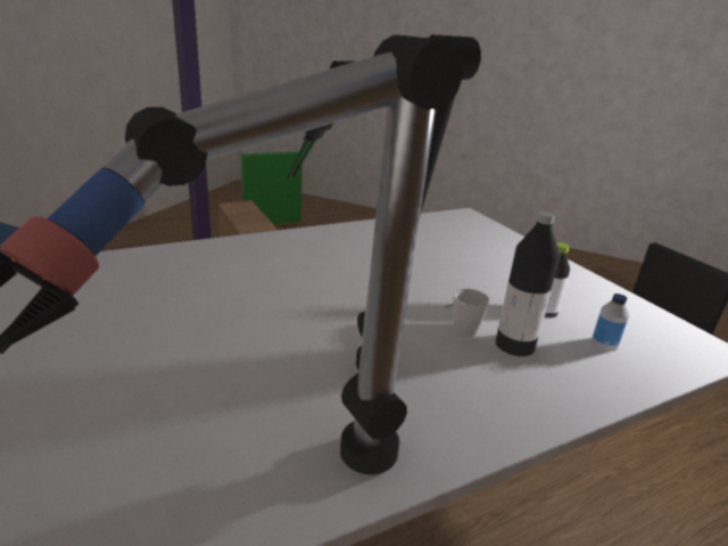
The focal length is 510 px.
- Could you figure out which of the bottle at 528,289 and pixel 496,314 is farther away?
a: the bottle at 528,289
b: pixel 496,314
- b
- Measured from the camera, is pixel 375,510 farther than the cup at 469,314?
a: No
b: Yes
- a
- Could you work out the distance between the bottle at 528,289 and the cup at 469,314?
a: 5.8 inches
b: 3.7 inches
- a
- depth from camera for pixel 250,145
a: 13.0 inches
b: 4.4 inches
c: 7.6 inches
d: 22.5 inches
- d
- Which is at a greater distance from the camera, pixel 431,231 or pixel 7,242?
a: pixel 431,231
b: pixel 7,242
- a
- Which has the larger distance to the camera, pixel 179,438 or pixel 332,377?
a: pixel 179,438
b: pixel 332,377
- b
